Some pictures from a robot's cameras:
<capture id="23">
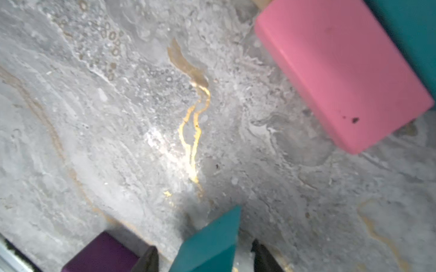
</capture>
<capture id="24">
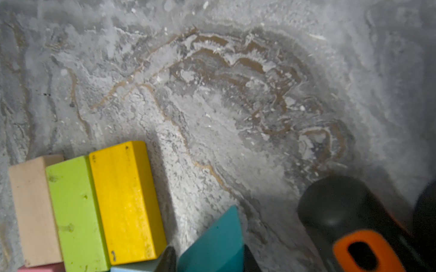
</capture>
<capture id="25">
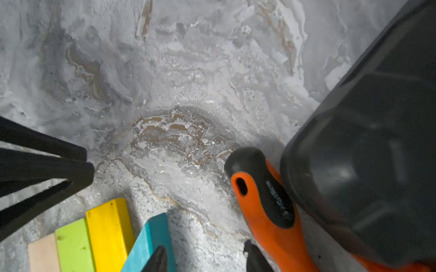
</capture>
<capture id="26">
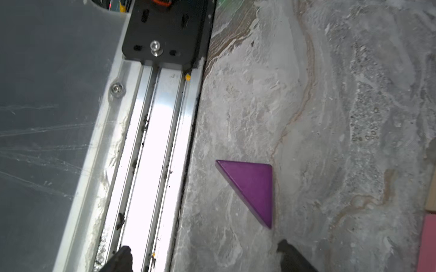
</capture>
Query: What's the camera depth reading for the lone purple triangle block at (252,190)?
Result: About 14.5 cm.
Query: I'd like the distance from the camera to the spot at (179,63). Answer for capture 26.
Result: I'd estimate 18.8 cm.
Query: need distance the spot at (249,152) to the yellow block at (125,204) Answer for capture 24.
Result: Straight line: 6.9 cm.
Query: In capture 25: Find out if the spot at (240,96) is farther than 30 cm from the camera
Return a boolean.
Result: false
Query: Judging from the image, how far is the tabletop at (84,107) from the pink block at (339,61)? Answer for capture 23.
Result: They're about 12.3 cm apart.
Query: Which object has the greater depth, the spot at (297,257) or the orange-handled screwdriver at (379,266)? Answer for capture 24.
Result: That would be the spot at (297,257).
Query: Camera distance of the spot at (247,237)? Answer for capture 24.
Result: Estimated at 10.5 cm.
